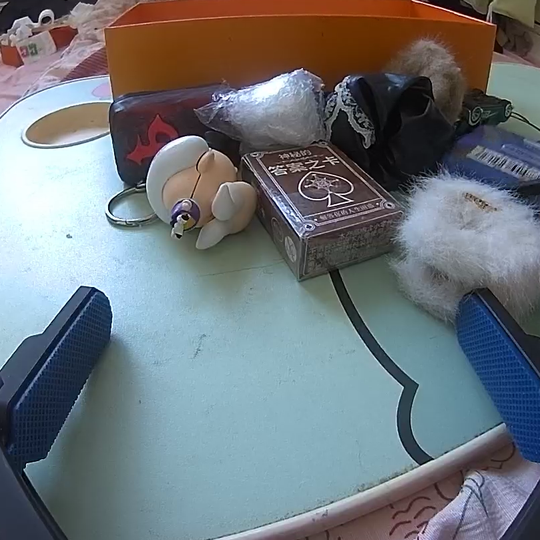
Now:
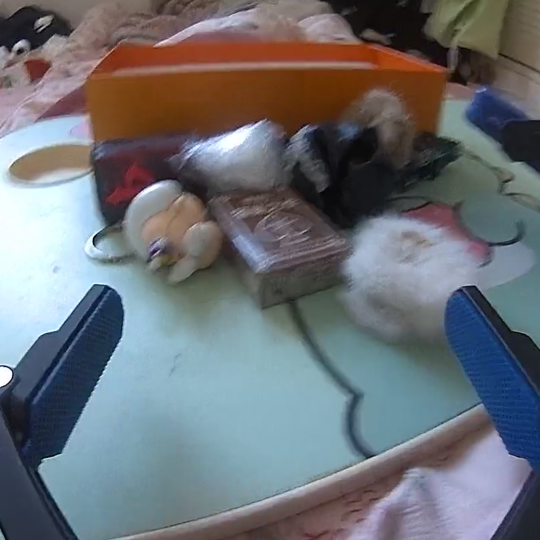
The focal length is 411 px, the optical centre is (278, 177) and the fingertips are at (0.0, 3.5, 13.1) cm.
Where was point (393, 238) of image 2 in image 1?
[452, 201]
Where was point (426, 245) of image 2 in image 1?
[489, 209]
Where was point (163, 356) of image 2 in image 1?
[185, 337]
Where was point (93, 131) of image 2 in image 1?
[112, 85]
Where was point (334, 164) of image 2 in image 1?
[382, 116]
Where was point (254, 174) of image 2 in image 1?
[292, 127]
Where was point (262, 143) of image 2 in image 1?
[300, 94]
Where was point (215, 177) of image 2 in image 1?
[248, 131]
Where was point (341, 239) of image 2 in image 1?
[390, 202]
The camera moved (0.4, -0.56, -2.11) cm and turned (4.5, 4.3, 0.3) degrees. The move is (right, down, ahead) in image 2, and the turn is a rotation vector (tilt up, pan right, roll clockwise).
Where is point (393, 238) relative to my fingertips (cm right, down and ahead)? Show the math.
In image 1: (452, 201)
Lens distortion: too large to triangulate
Depth by eye ≈ 15.1 cm
Right of the camera ≈ 4.4 cm
Down from the camera ≈ 2.3 cm
Offset = (right, down, depth) − fingertips = (4.4, 2.3, 15.1) − (0.0, 3.5, 13.1) = (4.4, -1.2, 2.0) cm
Between the fingers? no
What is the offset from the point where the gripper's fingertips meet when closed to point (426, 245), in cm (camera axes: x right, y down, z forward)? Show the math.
In image 1: (489, 209)
Lens distortion: too large to triangulate
Depth by eye ≈ 14.8 cm
Right of the camera ≈ 5.7 cm
Down from the camera ≈ 2.6 cm
Offset = (right, down, depth) − fingertips = (5.7, 2.6, 14.8) − (0.0, 3.5, 13.1) = (5.7, -0.9, 1.7) cm
Between the fingers? no
